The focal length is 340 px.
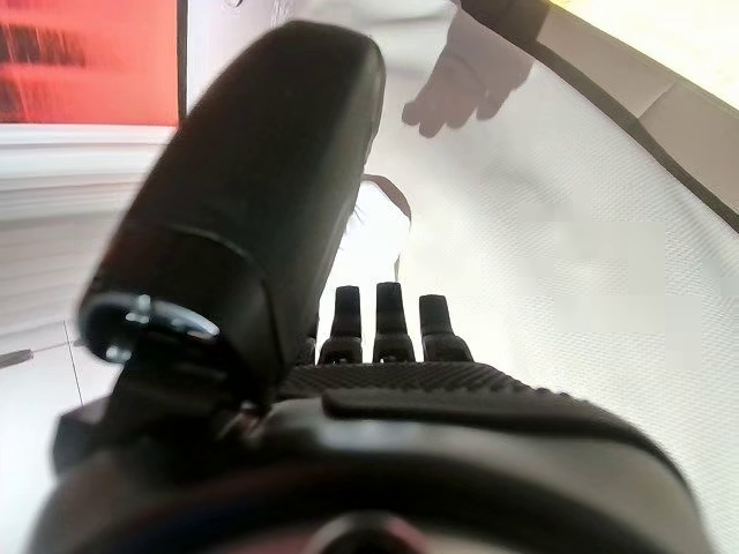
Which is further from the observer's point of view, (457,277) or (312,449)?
(457,277)

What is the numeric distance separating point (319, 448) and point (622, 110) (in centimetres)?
47.6

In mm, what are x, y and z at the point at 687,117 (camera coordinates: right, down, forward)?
(349, -159, 348)

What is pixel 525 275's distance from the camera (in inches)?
11.86

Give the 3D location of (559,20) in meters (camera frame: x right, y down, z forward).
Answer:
(0.251, -0.294, 0.402)

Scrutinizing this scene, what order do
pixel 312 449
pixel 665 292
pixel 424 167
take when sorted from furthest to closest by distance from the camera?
pixel 424 167 > pixel 665 292 > pixel 312 449

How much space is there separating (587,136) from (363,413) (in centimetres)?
38.3

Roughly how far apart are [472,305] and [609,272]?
10.5 cm

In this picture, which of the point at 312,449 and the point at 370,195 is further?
the point at 370,195

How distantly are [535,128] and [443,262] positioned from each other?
0.509 ft

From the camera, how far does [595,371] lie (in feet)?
0.863

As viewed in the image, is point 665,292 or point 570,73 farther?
point 570,73

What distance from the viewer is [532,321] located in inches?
11.49

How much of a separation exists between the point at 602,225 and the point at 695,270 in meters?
0.070

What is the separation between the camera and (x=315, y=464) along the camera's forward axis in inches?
1.93

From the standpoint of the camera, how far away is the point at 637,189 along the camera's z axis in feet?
0.989

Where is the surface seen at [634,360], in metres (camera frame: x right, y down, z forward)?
(0.212, 0.062, 0.254)

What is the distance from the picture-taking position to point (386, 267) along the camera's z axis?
14.74 inches

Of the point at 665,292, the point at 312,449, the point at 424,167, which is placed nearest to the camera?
the point at 312,449

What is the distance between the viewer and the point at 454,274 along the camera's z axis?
0.337 m

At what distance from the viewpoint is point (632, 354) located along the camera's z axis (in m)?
0.255

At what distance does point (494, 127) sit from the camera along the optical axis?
1.147 ft

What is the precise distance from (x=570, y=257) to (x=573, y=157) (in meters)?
0.101
